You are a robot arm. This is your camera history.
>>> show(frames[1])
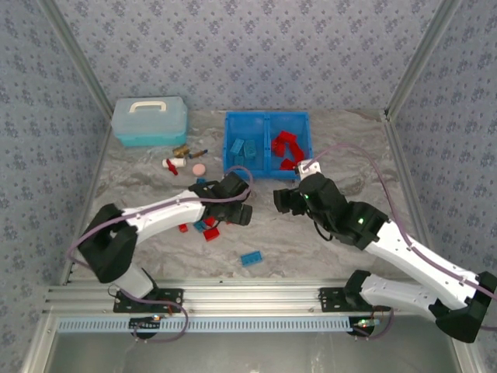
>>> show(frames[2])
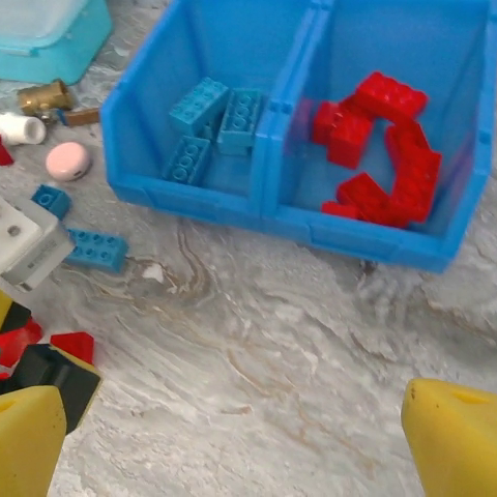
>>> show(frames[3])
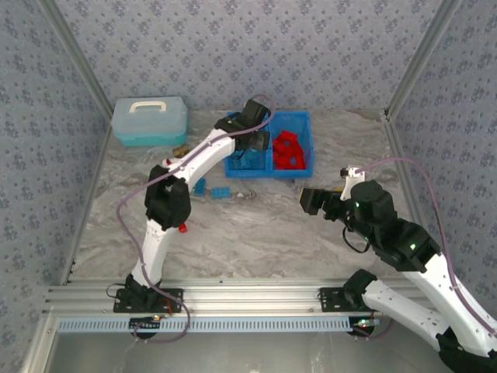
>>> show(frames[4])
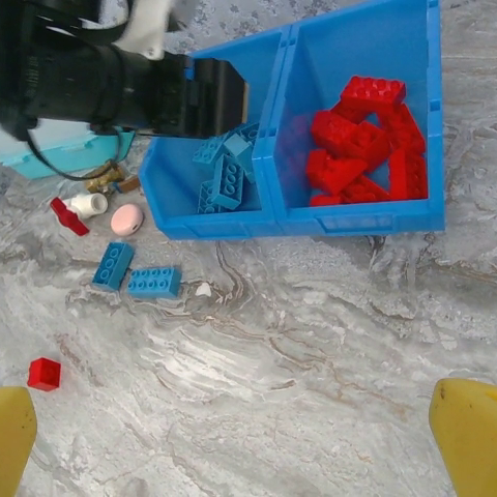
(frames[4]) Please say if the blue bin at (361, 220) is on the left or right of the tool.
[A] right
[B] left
A

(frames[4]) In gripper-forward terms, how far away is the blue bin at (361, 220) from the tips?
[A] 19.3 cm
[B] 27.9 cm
B

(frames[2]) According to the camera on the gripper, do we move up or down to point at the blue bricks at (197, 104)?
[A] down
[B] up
B

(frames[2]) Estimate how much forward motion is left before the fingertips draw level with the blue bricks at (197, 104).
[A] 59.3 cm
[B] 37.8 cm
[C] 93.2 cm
B

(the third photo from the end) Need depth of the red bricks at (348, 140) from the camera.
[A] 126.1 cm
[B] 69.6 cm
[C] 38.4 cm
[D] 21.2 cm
C

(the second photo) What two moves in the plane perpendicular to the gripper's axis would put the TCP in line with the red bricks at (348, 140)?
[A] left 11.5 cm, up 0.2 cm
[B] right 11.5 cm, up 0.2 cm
B

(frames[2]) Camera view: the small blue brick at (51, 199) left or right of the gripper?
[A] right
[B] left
B

